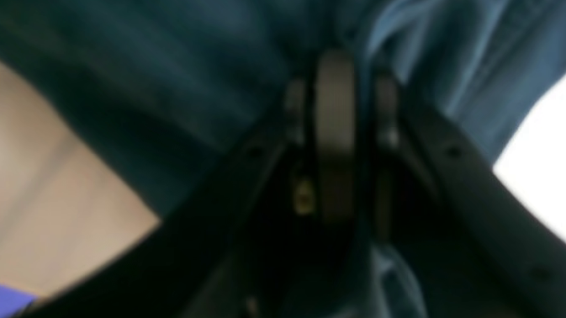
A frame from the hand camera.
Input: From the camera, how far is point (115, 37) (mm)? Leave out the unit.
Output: 121
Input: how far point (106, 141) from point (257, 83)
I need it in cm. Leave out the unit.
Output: 4.4
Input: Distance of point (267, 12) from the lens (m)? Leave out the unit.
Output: 0.117
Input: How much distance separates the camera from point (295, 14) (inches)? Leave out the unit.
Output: 4.6
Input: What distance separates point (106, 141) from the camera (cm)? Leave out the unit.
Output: 13.2
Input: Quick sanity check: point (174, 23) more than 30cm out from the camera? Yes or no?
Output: no
